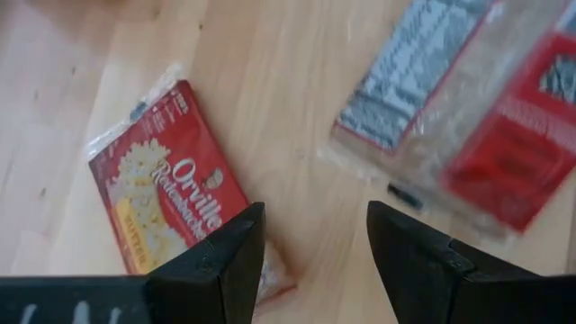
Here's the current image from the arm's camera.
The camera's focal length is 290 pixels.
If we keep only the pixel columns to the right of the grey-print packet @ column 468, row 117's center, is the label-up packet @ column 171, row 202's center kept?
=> no
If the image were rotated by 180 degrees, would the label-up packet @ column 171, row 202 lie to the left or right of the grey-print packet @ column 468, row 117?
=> right
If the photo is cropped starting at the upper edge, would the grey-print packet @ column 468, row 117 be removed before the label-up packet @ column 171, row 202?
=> yes
